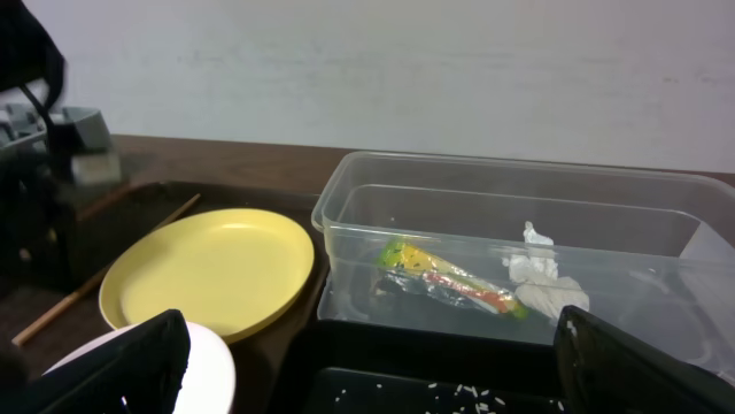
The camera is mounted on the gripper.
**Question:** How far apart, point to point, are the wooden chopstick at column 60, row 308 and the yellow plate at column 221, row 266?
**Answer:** 5.3 in.

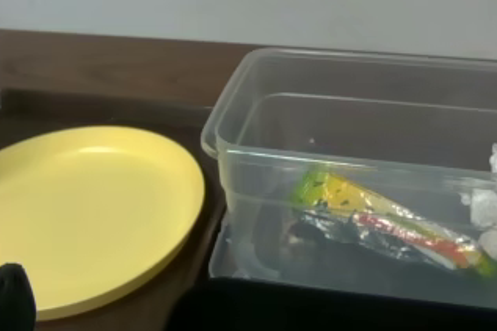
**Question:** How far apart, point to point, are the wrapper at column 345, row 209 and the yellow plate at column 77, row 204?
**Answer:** 7.9 in.

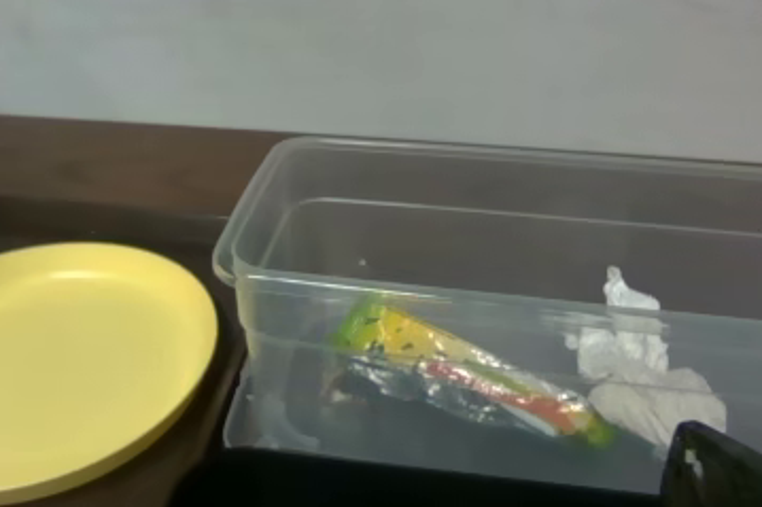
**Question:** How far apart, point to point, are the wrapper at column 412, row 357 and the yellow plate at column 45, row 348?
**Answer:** 8.0 in.

